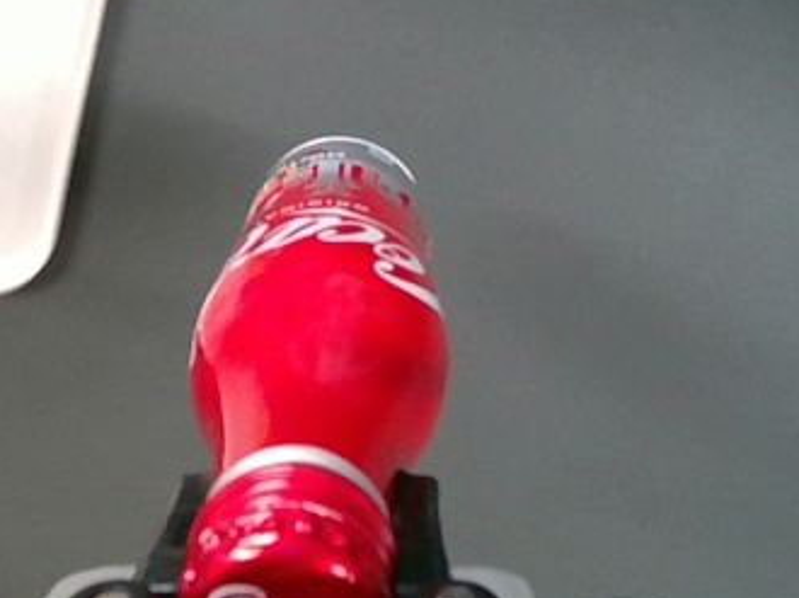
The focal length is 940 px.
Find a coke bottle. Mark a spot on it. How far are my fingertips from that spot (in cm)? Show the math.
Where the fingertips would meet: at (294, 527), depth ≈ 15.5 cm
Coke bottle: at (315, 352), depth ≈ 15.5 cm
Forward = object depth - fingertip depth = 15.5 - 15.5 = 0.0 cm
Right of the fingertips ≈ 0.4 cm
Down from the fingertips ≈ -2.9 cm
Distance = √(forward² + right² + down²) = √(0.0² + 0.4² + (-2.9)²) = 2.9 cm
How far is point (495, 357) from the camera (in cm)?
47.5
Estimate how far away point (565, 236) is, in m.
0.459
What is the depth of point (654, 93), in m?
0.442
